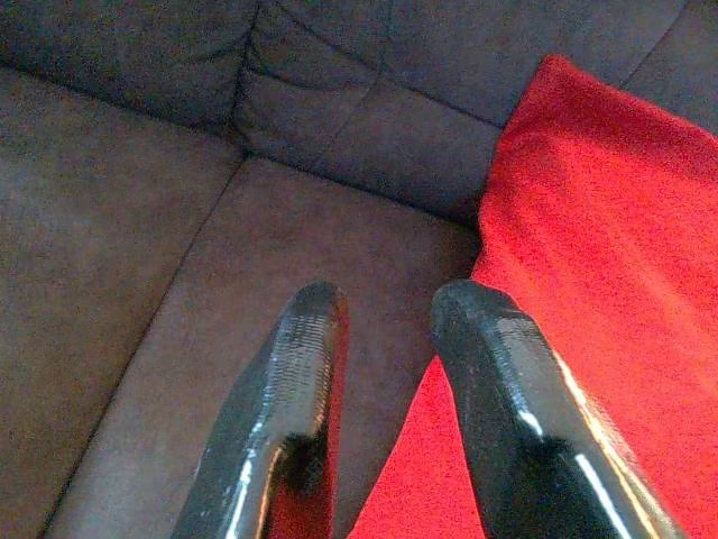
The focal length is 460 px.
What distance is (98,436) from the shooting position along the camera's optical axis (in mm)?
279

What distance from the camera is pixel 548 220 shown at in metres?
0.401

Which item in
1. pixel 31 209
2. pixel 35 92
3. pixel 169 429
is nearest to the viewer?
pixel 169 429

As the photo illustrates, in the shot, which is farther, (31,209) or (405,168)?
(405,168)

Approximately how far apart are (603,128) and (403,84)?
213mm

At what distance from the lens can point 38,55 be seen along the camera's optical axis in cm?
43.3

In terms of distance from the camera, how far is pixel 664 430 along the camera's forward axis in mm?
272

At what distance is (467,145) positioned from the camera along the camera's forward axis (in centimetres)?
49.7

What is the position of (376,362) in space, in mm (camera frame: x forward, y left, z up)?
(353, -4, -72)

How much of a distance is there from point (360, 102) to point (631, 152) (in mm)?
285

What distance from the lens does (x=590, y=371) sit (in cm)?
29.2

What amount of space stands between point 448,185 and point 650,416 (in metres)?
0.310

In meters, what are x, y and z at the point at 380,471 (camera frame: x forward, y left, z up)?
(0.300, -0.006, -0.133)

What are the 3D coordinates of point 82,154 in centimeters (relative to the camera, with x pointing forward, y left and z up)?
(39.3, 25.5, 10.2)

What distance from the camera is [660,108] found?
0.490m

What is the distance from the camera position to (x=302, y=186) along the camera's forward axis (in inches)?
19.09

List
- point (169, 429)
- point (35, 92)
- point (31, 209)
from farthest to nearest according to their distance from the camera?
point (35, 92) > point (31, 209) > point (169, 429)

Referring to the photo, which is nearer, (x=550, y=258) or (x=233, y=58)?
(x=550, y=258)

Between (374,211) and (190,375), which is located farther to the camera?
(374,211)

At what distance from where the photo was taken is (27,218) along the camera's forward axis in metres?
0.329

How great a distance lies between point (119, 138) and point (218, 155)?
9.4 cm

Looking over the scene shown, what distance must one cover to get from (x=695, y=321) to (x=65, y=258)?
471 mm

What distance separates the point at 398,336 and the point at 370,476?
11.7 centimetres
